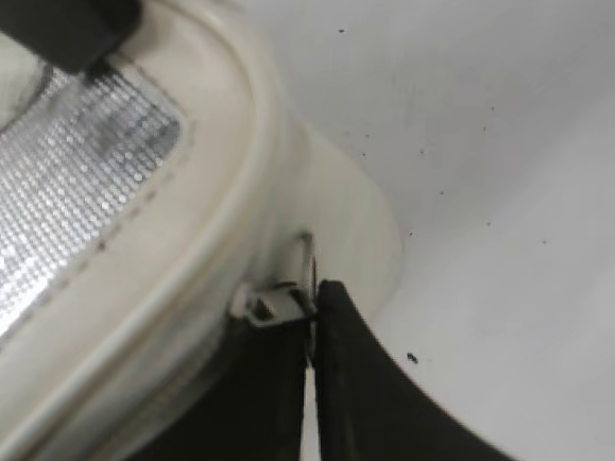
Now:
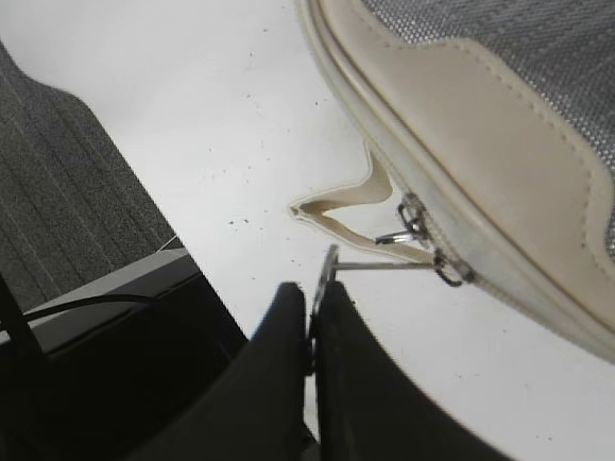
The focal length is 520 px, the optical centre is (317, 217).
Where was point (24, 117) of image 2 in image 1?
out of view
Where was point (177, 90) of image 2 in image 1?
out of view
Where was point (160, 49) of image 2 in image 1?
out of view
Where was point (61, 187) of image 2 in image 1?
out of view
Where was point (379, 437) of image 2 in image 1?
on the gripper
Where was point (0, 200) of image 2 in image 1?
out of view
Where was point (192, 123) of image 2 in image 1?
out of view
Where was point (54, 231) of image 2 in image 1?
out of view
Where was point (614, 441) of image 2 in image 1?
out of view
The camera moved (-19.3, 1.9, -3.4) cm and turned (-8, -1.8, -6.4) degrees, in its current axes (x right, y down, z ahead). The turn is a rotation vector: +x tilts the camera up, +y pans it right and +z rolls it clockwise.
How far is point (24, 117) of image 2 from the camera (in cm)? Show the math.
Same point in image 1: out of view, so can't triangulate
Depth by eye ≈ 131.8 cm
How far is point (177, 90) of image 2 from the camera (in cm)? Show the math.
Same point in image 1: out of view, so can't triangulate
Depth by eye ≈ 30.1 cm
